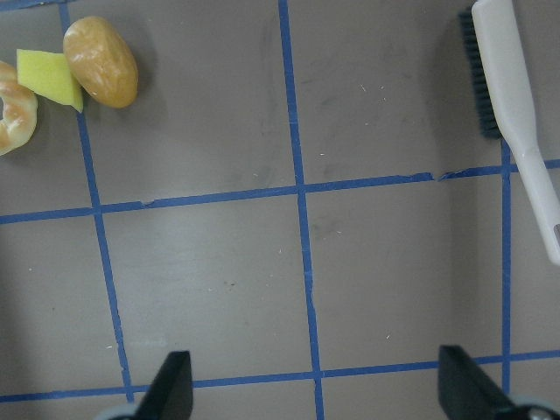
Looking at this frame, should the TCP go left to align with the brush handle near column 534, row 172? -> No.
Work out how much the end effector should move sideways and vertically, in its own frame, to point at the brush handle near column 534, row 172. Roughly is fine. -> Right: 9 inches and up: 3 inches.
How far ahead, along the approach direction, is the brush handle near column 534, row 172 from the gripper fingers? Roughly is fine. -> 10 inches.
